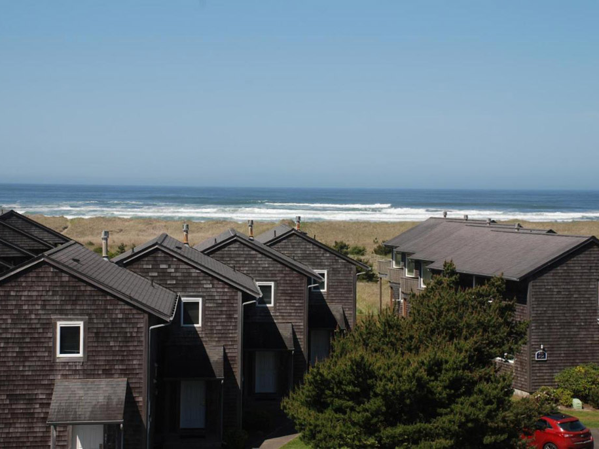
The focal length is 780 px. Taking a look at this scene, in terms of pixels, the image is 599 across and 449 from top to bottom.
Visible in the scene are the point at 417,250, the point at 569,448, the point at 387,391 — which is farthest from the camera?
the point at 417,250

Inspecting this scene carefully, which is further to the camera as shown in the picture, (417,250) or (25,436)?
(417,250)

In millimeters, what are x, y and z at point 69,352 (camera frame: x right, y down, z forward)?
(-5935, 3306, 19999)

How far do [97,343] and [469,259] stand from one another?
20.3 meters

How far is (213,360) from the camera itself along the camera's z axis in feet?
81.5

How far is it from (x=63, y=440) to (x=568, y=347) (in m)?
20.5

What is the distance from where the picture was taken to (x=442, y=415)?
18.2m

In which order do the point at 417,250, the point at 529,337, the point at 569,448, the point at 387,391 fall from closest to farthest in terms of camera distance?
the point at 387,391, the point at 569,448, the point at 529,337, the point at 417,250

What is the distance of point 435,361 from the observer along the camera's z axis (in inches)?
727

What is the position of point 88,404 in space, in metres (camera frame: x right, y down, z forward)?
(-5.28, 4.49, 19.35)

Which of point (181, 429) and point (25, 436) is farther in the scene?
point (181, 429)

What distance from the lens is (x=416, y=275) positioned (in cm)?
4145

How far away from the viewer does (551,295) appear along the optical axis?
31263 mm

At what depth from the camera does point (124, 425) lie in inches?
802

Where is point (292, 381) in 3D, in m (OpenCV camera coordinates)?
(-0.28, 6.10, 30.16)

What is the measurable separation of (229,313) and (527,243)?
15465mm

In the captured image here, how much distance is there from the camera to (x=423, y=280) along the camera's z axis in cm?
4061

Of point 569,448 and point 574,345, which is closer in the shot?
point 569,448

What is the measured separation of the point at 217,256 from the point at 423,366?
45.7ft

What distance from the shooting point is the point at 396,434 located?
1777 cm

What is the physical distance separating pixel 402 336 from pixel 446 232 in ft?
74.7

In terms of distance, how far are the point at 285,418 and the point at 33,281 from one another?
39.7ft

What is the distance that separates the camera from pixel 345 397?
18.4 metres
